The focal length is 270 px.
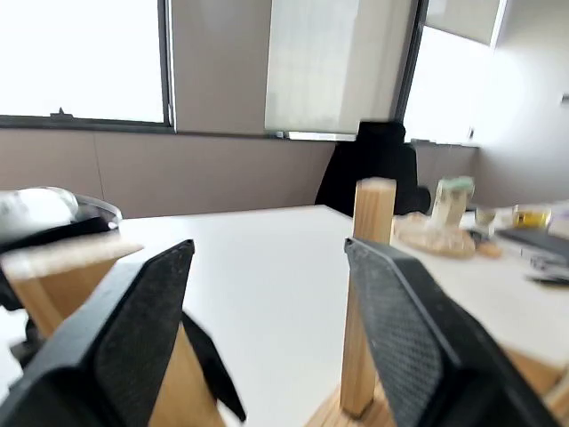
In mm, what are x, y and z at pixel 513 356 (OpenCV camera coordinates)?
(229, 124, 262)

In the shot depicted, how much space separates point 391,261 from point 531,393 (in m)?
0.036

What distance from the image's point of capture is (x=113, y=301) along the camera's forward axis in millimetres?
63

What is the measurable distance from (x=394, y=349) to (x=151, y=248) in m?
0.074

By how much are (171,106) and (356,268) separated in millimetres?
1222

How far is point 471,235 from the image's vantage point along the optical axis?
0.563 m

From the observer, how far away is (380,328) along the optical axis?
0.075 meters

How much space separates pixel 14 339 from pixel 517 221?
3.023ft

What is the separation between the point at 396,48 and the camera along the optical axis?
1.490 meters

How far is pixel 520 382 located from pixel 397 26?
187.8cm

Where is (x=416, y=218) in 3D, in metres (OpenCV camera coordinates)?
(0.309, -0.024, 0.608)

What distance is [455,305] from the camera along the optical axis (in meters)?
0.060

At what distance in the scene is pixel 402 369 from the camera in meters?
0.065

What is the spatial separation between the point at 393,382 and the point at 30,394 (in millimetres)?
78

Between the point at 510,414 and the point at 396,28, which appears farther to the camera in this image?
the point at 396,28

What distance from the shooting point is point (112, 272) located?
73 millimetres

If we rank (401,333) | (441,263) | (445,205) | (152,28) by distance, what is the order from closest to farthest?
1. (401,333)
2. (441,263)
3. (445,205)
4. (152,28)

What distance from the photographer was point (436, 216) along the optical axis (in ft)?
1.998

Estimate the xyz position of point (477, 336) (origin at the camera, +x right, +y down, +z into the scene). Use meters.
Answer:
(0.040, 0.022, 0.054)

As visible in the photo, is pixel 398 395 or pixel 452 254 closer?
pixel 398 395

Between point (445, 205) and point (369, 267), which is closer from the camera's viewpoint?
point (369, 267)

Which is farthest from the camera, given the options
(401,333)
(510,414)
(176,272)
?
(176,272)

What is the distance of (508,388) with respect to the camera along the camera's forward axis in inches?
1.76
